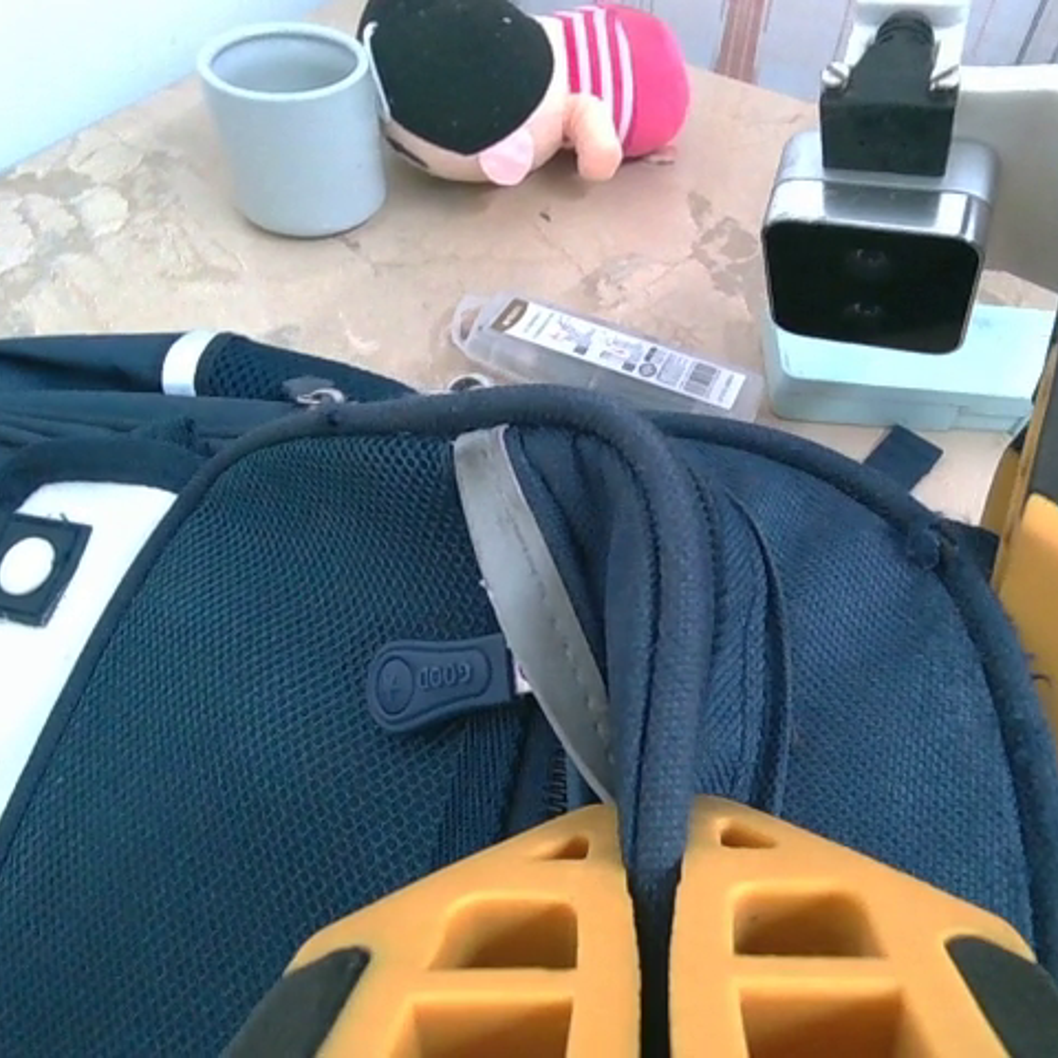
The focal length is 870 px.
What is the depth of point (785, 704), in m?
0.102
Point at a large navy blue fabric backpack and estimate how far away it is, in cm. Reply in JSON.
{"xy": [206, 530], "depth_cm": 14.1}
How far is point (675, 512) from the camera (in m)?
0.092
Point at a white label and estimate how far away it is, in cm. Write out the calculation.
Location: (530, 320)
Edges: (503, 311), (738, 393)
Apparent size = sqrt((738 - 503)^2 + (393 - 311)^2) = 249 px
Physical size: about 10.9 cm
Depth = focal length * physical size / apparent size = 870 * 10.9 / 249 = 38.1 cm
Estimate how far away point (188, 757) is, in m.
0.127
